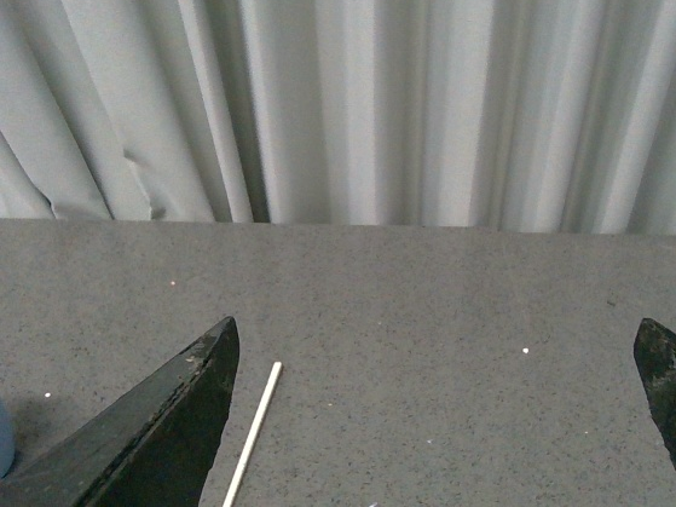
in-hand camera vertical offset from the tool axis to the stick	279 millimeters down
lateral correction for the stick	left
the stick distance along gripper axis	254 millimeters
